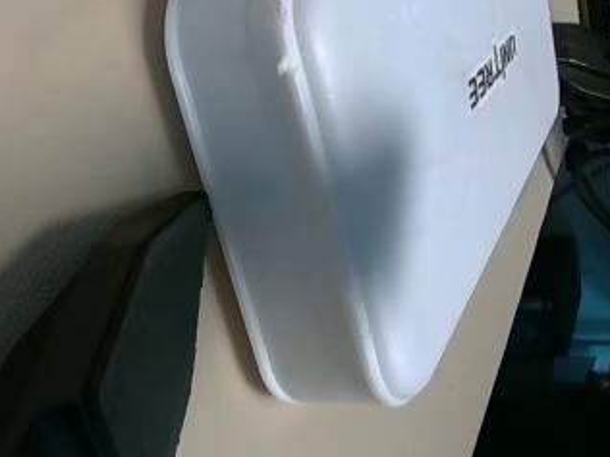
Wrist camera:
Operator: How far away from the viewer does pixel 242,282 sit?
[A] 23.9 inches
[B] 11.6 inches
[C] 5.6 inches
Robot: [C]
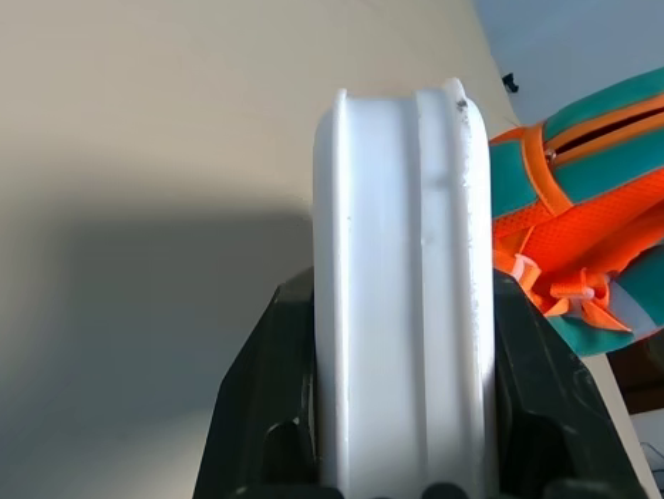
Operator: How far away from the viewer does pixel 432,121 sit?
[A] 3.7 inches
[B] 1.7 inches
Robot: [A]
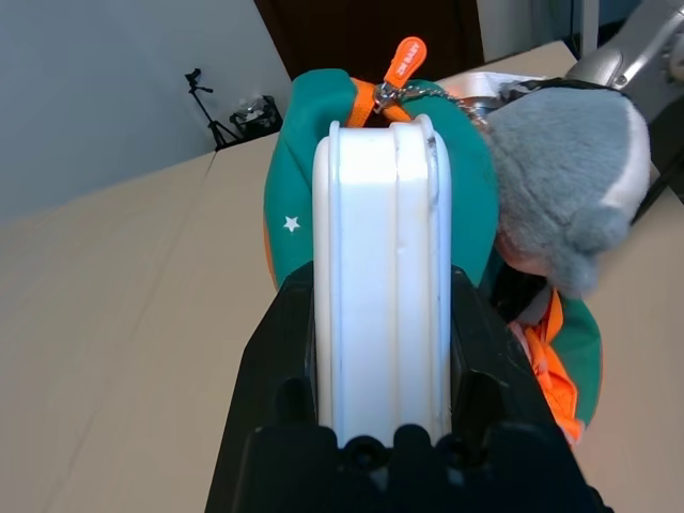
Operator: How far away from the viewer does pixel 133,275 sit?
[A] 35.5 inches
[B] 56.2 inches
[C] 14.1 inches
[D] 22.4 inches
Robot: [D]
